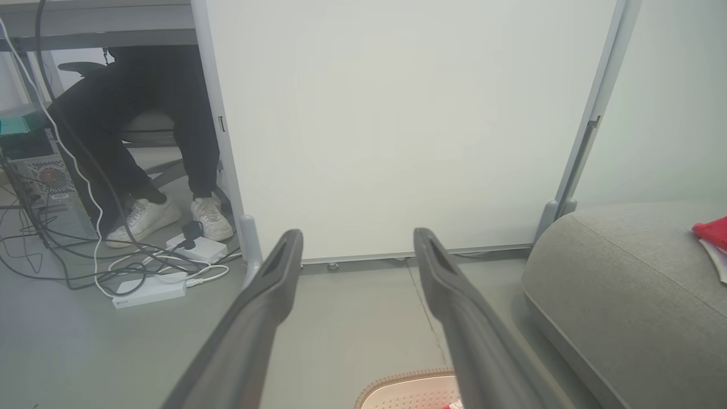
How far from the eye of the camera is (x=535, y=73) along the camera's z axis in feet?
2.330

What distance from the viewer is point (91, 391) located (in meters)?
0.585

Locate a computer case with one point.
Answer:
(47,188)

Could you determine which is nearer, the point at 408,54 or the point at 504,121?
the point at 408,54

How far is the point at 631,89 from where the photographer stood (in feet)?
2.513

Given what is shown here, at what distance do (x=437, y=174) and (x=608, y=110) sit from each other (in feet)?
1.799

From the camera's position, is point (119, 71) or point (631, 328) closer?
point (631, 328)

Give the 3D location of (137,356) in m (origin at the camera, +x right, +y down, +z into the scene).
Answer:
(-0.569, 0.351, 0.670)

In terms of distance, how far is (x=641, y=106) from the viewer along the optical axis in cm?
79.5

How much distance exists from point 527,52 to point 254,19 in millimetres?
657

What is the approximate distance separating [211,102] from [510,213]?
929mm

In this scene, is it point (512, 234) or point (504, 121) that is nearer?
point (504, 121)

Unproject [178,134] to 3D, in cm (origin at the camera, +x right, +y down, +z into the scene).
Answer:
(-70.6, -31.7, 103.8)

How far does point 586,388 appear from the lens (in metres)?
0.598

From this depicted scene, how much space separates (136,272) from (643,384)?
1326 millimetres

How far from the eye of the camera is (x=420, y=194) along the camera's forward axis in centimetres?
83.4

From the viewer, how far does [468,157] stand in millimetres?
799

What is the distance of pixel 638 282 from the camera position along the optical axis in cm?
44.6
